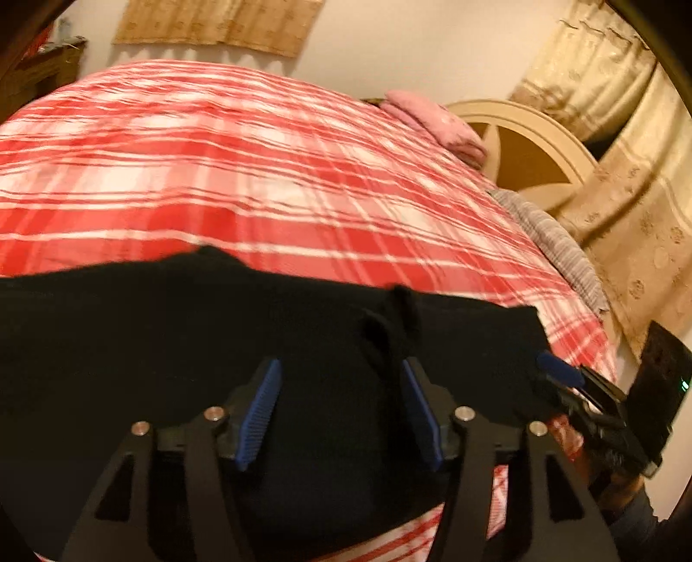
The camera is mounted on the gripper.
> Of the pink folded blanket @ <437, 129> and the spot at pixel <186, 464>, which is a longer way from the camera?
The pink folded blanket @ <437, 129>
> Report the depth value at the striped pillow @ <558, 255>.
Approx. 61.5 cm
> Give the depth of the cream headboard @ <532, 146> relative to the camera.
Approx. 87.7 cm
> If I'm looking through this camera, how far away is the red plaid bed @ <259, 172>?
Approx. 23.3 cm
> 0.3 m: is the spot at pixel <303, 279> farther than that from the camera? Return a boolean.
False
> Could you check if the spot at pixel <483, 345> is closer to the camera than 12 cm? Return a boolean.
False
